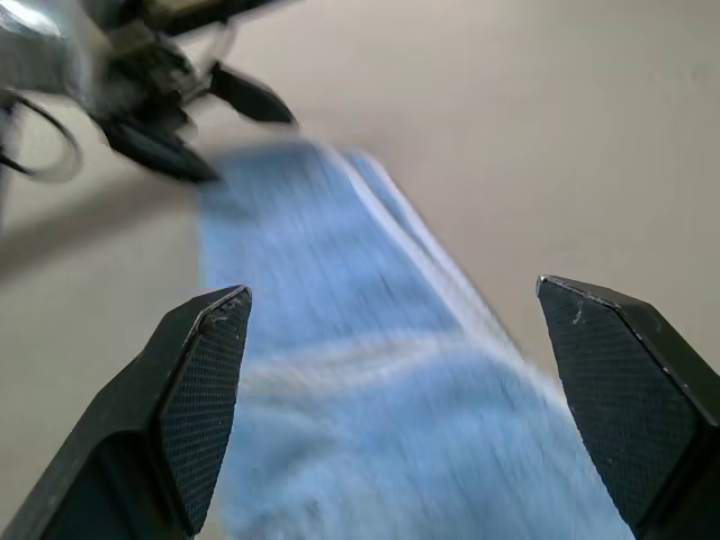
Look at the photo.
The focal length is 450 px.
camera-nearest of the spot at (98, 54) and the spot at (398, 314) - The spot at (398, 314)
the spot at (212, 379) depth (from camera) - 7.7 centimetres
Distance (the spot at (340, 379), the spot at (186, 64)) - 22.4 centimetres
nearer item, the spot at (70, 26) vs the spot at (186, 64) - The spot at (70, 26)
